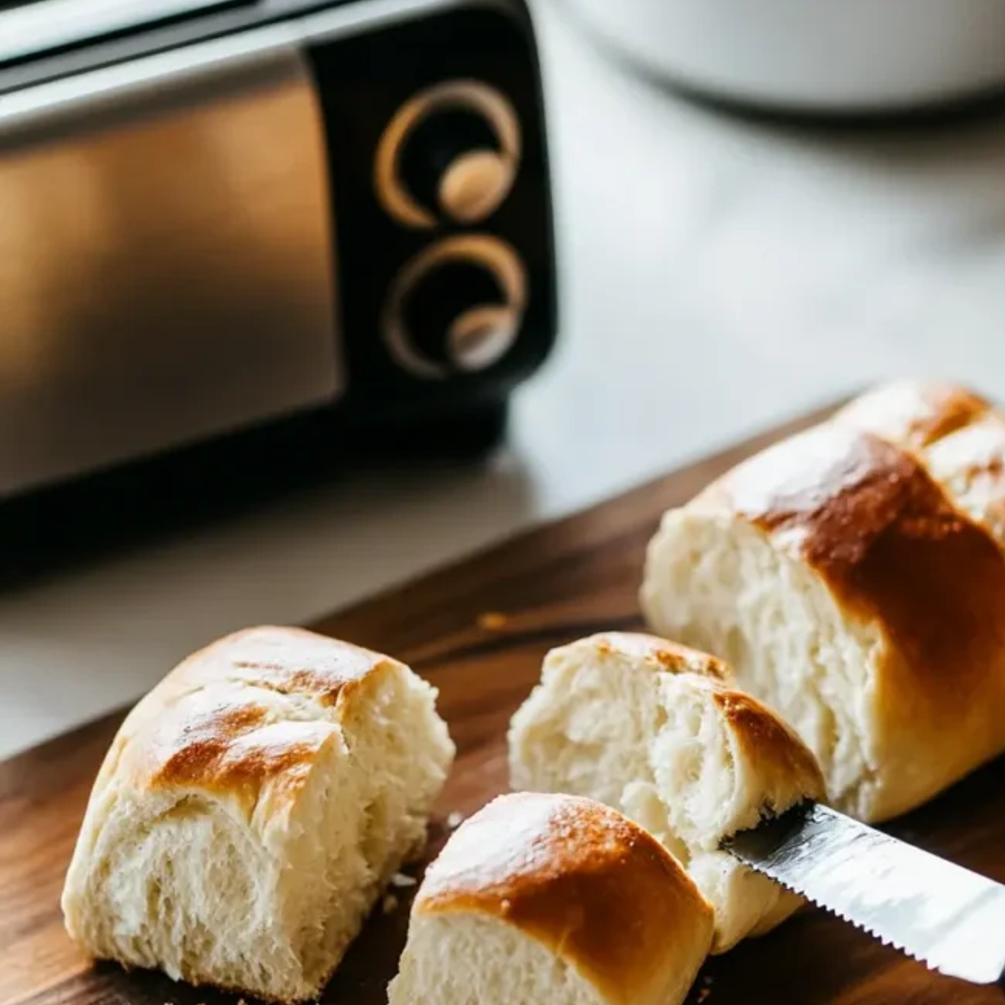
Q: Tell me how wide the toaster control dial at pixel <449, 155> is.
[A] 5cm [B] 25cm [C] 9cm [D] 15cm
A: A
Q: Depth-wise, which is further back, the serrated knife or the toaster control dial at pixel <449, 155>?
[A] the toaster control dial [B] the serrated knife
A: A
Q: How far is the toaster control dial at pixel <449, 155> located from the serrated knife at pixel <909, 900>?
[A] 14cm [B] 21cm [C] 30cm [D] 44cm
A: C
